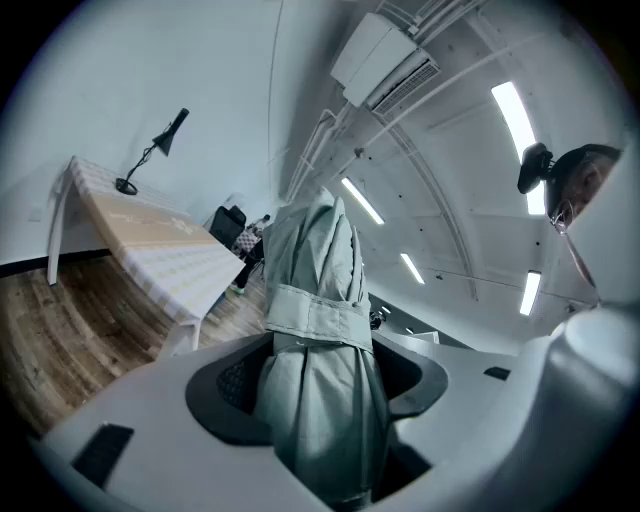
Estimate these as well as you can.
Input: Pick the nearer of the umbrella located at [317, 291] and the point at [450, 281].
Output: the umbrella located at [317, 291]
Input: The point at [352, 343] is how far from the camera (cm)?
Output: ~8.3cm
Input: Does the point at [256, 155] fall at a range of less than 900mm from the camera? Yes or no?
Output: no
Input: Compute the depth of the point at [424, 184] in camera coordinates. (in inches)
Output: ~80.4in
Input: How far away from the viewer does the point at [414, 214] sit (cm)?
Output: ~301.0cm
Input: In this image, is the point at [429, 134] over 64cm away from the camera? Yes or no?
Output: yes
